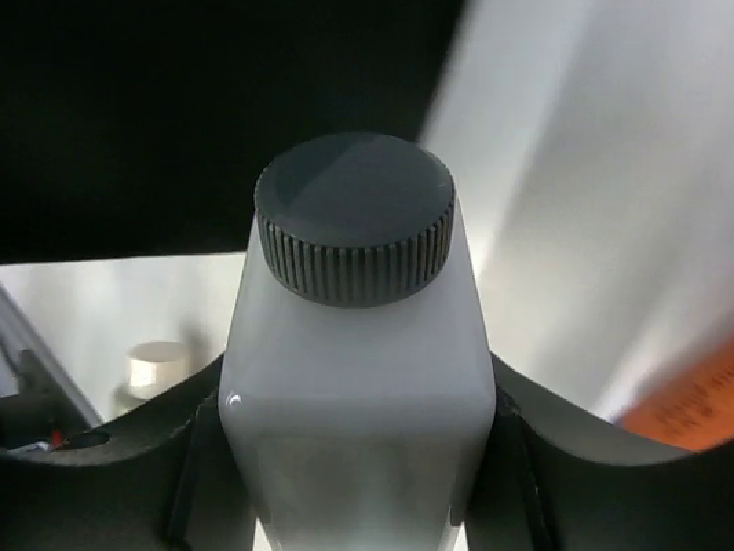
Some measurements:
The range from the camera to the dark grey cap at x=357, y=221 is 0.076 meters.
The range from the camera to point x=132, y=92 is 0.170 meters.
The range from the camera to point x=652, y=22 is 0.224 meters.
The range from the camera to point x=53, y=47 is 0.148 meters.
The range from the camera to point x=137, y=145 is 0.181 meters.
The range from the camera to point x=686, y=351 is 0.229 meters.
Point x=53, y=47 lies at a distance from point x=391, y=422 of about 0.143 meters.
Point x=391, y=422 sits 0.077 meters from the camera.
